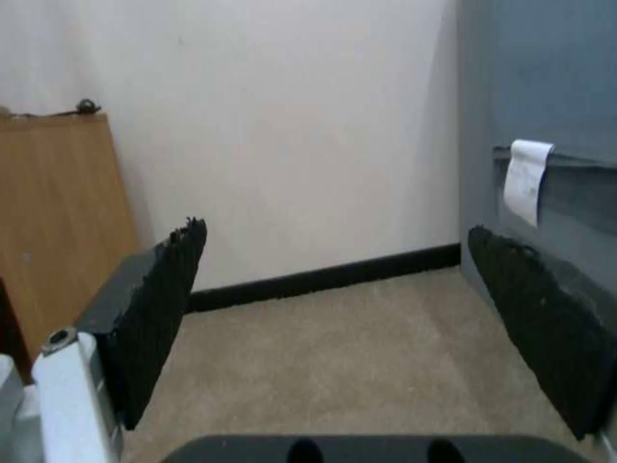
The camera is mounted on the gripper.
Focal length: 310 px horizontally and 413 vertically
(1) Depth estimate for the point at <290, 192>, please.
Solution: About 81.9 cm from the camera.
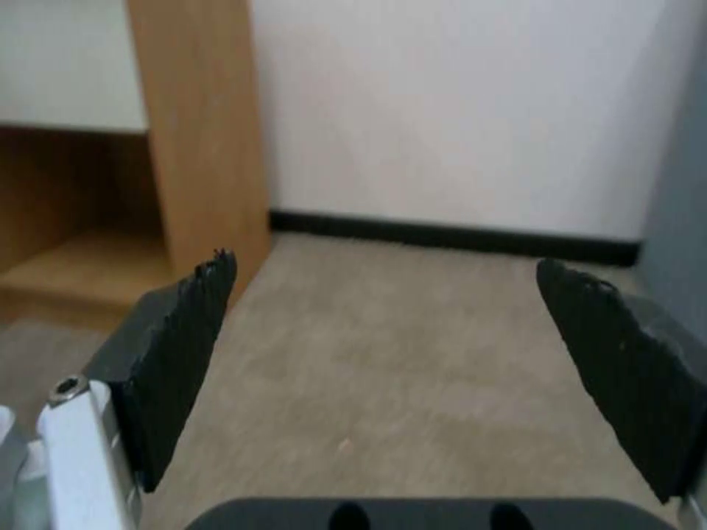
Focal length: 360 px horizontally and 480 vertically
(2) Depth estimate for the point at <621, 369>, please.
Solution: About 8.4 cm from the camera.
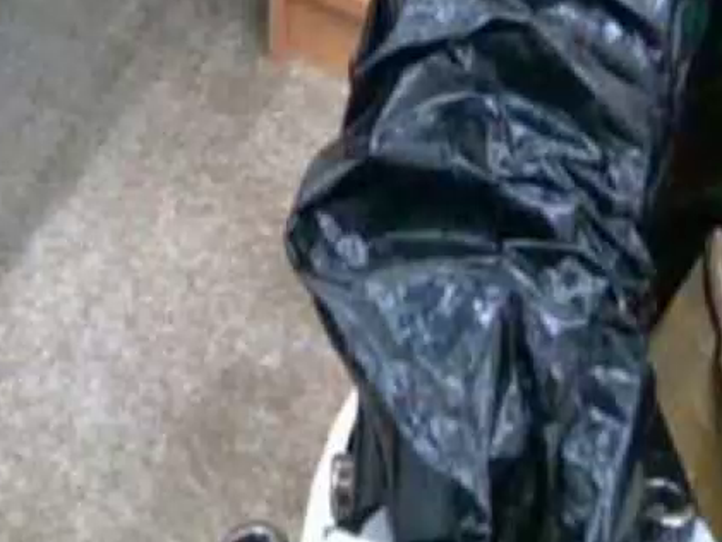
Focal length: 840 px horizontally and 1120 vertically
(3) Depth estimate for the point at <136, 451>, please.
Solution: About 49.2 cm from the camera.
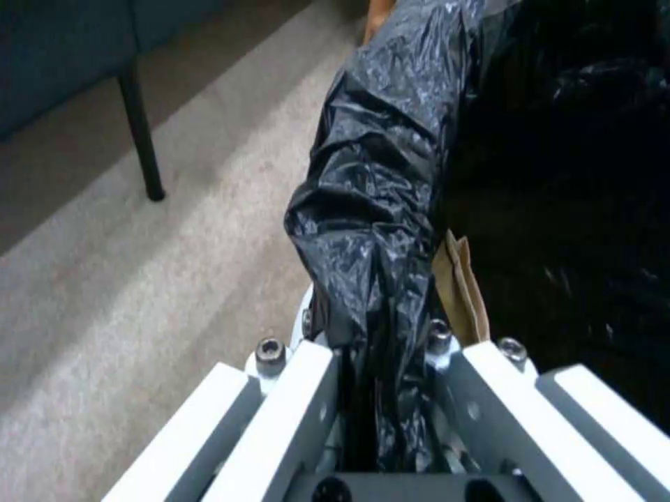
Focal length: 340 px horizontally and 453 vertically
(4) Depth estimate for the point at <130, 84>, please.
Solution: About 45.1 cm from the camera.
